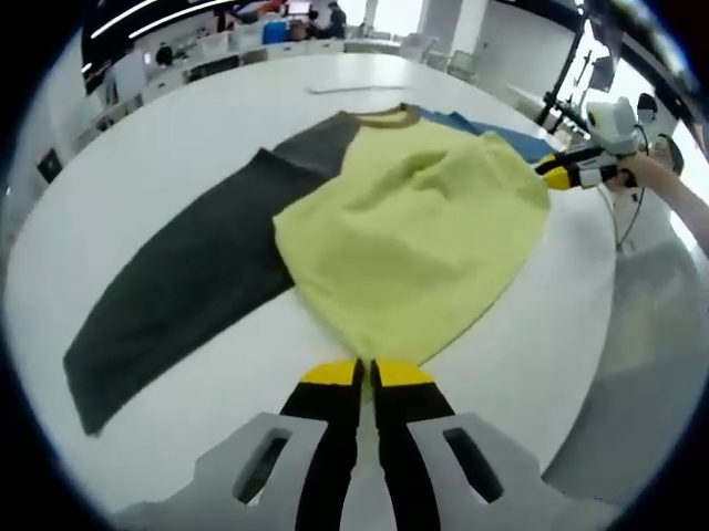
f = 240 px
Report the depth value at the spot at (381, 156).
Approximately 9.0 inches.

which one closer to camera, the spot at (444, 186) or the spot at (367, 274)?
The spot at (367, 274).

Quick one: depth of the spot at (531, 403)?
Approximately 4.3 inches.

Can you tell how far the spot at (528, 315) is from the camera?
Approximately 5.8 inches.

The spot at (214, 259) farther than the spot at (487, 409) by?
Approximately 1.3 inches.

